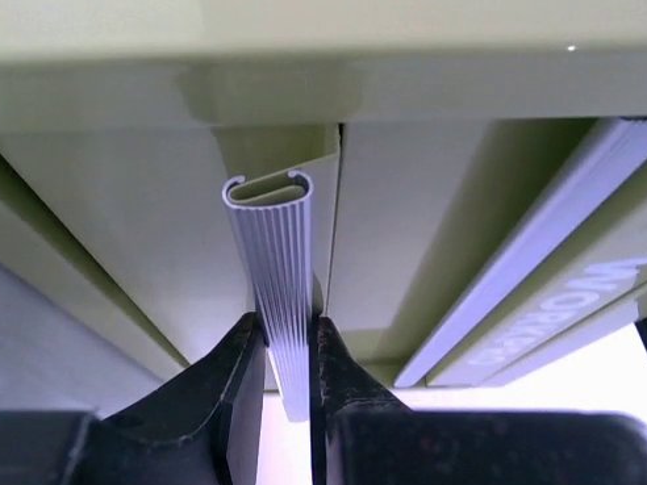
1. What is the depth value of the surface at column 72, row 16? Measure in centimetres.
about 7.0 centimetres
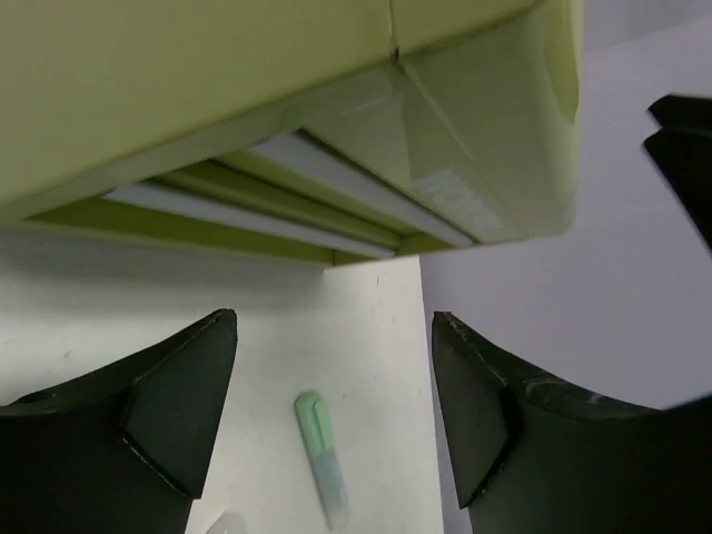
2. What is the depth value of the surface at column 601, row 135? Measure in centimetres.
about 61.8 centimetres
